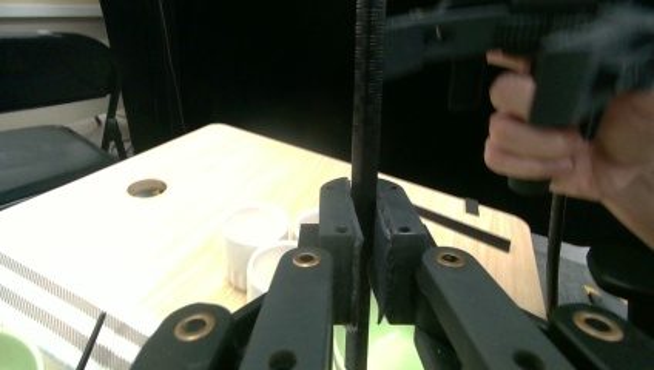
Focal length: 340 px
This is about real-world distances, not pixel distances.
- Tell me the distance between point (156, 178) and point (315, 31). Roughly is fine.
- 895mm
- Tell me the distance between point (415, 91) and point (60, 128). Roughly is fine.
- 1124mm
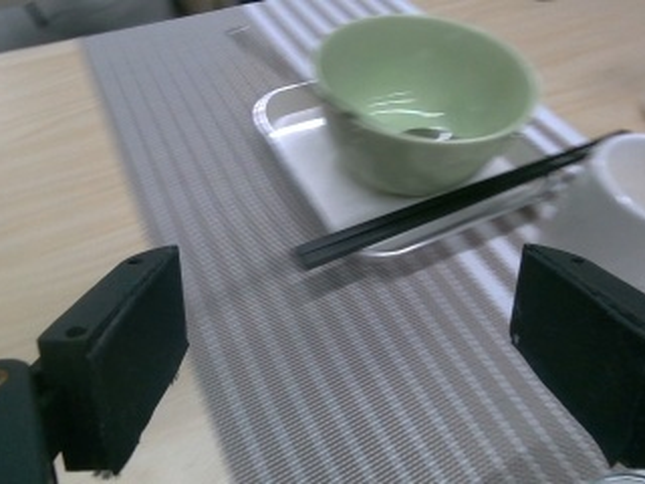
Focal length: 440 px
- Tell me the distance between the white plate located at (313, 152) and the green bowl located at (424, 95). Roughly is fine.
- 83mm
- Tell me the distance between point (75, 349) and point (138, 236). Roughly is fine.
- 194mm
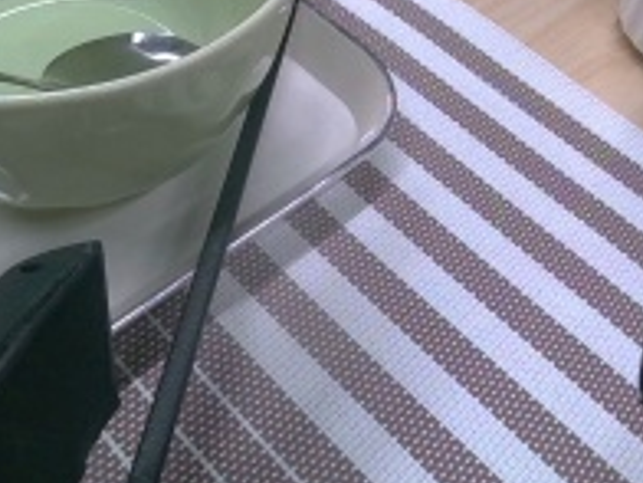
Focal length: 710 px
- Tell me the distance between the black chopstick located at (247, 139) and point (178, 244). Roughly is fine.
- 34mm
- Tell me the distance between point (77, 333) and the small white tray located at (319, 103). Roughly is fine.
- 150mm
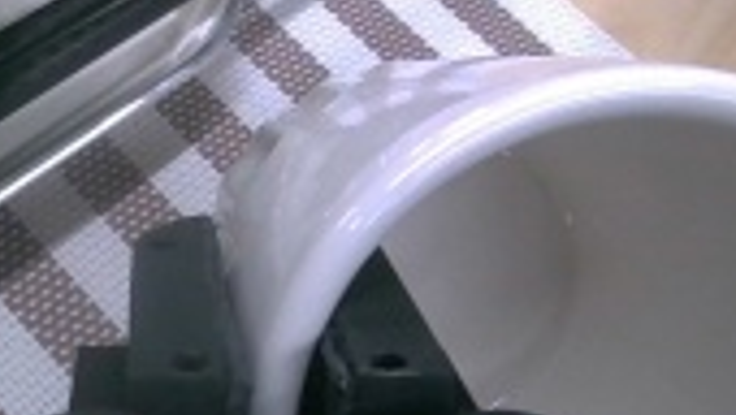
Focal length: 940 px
- Tell me the distance between point (478, 283) and point (67, 49). Roughly is fine.
- 76mm
- Tell me the distance between point (145, 309) and point (62, 179). Roughly is fine.
- 78mm
